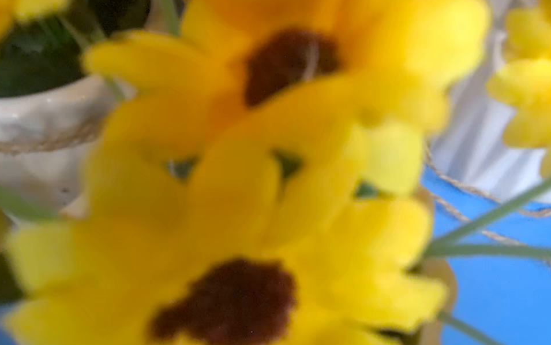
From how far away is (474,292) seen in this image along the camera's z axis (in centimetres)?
15.3

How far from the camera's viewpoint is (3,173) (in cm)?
11.8

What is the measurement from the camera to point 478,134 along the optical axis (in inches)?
6.39

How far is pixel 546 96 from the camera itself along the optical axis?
0.071 meters

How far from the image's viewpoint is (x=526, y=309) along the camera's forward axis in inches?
5.87

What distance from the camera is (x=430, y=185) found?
18.0 cm

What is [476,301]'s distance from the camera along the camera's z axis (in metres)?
0.151
